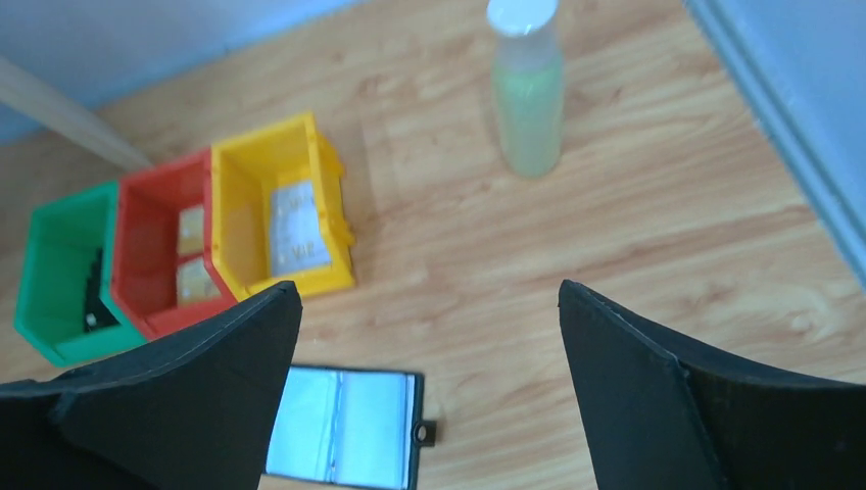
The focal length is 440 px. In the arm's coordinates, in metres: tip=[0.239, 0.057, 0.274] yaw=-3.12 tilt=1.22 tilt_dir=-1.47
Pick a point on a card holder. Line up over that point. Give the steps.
Card holder: pixel (350, 436)
Going straight down, the gripper lands at: (496, 358)
Gap right in the picture ~ -0.136 m
Gap up in the picture ~ -0.067 m
Picture right, in the arm's axes = (cos(yaw), sin(yaw)) = (cos(-3.12), sin(-3.12)) = (-1.000, -0.022)
Picture up, in the arm's axes = (-sin(yaw), cos(yaw)) = (0.022, -1.000)
Move = gap right * picture right + gap up * picture up = -0.136 * (-1.000, -0.022) + (-0.067) * (0.022, -1.000) = (0.135, 0.070) m
New position = tip + move = (0.239, 0.057) + (0.135, 0.070) = (0.374, 0.127) m
Length of the move = sqrt(0.135**2 + 0.070**2) = 0.152 m
Already lined up (within 0.02 m)? 0.152 >= 0.02, so no
